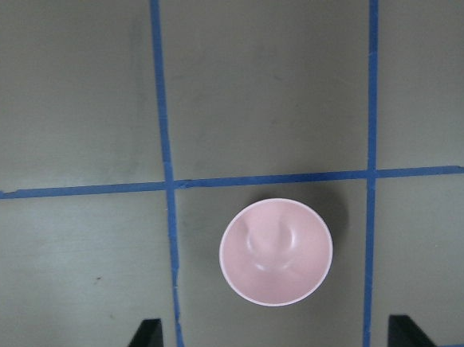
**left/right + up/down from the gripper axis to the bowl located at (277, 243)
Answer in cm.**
right: 2.3 centimetres and down: 3.2 centimetres

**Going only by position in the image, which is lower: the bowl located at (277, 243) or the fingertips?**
the fingertips

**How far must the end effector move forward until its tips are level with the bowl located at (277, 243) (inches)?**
11.0 inches

